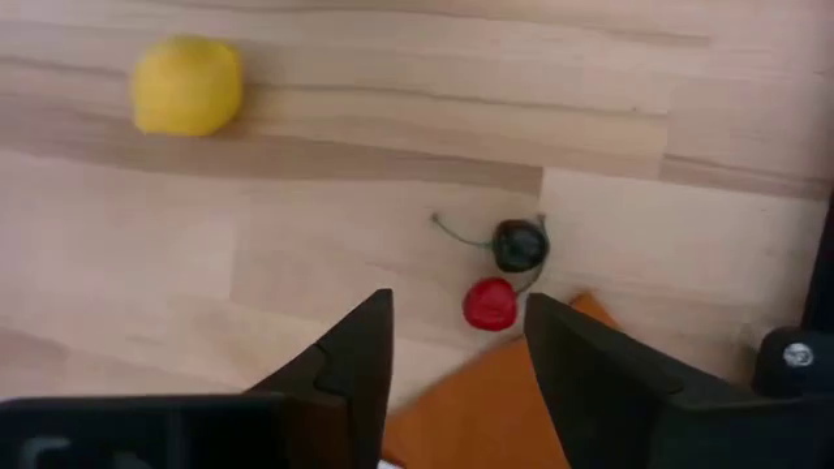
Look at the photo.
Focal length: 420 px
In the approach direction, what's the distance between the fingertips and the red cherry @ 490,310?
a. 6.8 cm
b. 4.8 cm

a

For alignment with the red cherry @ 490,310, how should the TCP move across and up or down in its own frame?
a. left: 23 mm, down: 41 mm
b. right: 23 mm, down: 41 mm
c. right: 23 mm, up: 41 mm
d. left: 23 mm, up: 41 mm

b

